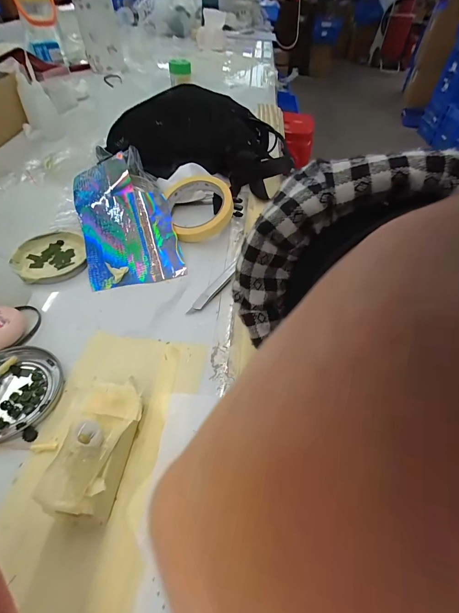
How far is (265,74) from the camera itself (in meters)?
0.956

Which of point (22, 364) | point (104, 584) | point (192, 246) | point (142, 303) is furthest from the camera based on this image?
point (192, 246)

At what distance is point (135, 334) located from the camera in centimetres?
28.2

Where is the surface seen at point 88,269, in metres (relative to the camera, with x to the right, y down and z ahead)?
(-0.156, -0.041, 0.331)

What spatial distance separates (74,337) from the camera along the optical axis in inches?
10.92

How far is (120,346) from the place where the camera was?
0.272m

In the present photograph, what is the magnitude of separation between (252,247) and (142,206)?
0.309 metres

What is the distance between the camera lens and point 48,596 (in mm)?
165

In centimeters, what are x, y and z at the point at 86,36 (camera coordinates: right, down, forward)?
(-38.8, -73.0, 82.3)

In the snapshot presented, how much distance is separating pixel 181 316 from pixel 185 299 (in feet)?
0.080

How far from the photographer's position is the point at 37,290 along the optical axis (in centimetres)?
31.2

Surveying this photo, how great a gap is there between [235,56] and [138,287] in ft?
3.483

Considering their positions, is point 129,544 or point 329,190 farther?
point 129,544

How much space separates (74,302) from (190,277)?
4.84 inches

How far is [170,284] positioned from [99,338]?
3.70 inches

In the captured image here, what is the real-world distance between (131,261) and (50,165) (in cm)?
25.9

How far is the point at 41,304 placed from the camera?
30.3 cm

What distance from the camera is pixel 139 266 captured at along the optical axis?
0.333 metres

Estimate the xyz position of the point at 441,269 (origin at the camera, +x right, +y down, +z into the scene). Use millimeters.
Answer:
(48, -8, 65)

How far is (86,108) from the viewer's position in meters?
0.719

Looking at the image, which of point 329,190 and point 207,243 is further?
point 207,243

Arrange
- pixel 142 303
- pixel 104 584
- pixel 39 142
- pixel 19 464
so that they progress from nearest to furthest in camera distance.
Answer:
pixel 104 584
pixel 19 464
pixel 142 303
pixel 39 142

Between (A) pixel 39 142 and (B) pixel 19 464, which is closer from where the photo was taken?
(B) pixel 19 464
